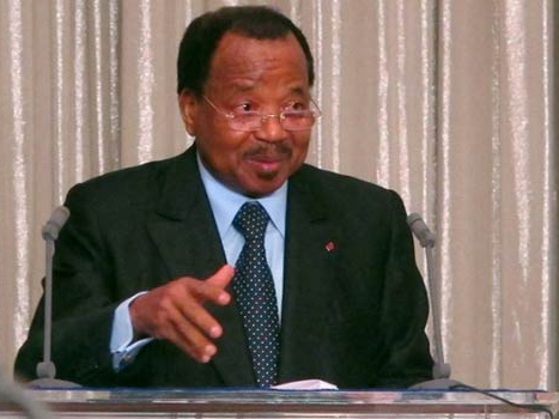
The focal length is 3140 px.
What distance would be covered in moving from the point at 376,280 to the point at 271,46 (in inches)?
22.0

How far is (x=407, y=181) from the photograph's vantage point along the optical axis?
942 centimetres

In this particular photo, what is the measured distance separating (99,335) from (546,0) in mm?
3761

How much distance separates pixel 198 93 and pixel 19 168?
242 centimetres

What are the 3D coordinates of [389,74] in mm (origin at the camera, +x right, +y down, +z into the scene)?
(329, -403, 9396)

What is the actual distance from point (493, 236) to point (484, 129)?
32 centimetres

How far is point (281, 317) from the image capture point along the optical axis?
6.50m

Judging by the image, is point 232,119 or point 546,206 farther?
point 546,206

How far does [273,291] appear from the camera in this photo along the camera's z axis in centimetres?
657

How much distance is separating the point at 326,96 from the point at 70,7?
2.66ft

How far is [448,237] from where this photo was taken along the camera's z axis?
943 cm

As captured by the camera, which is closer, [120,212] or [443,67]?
[120,212]

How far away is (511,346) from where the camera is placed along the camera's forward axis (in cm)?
945

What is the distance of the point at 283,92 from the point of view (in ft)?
22.0

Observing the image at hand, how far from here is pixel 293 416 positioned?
188 inches

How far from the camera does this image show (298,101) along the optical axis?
6755 millimetres

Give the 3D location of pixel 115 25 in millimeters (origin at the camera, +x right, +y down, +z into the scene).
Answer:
(-495, -555, 9471)

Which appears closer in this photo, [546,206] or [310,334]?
[310,334]

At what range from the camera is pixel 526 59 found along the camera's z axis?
9.42m

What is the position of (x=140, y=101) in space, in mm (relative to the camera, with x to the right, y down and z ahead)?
(-410, -320, 9261)

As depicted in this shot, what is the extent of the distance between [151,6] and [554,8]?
4.02 feet
